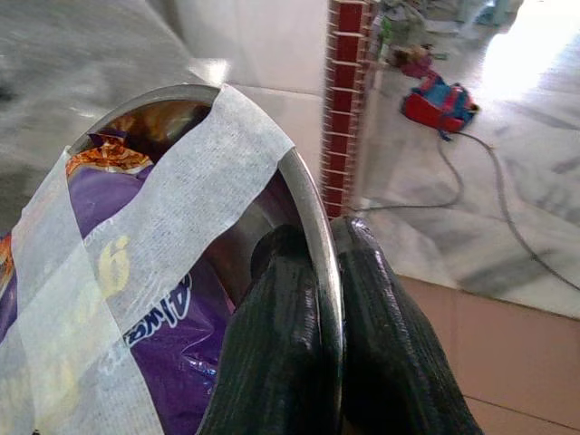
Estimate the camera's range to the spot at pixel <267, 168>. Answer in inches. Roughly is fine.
It's roughly 4 in from the lens.

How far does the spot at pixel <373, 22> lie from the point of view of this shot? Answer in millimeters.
Around 611 mm.

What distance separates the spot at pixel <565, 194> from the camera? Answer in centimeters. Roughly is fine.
Close to 119 cm.

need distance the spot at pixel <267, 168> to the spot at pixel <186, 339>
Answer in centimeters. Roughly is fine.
My estimate is 5 cm.

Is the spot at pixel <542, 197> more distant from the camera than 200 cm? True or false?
false

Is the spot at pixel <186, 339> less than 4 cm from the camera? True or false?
false

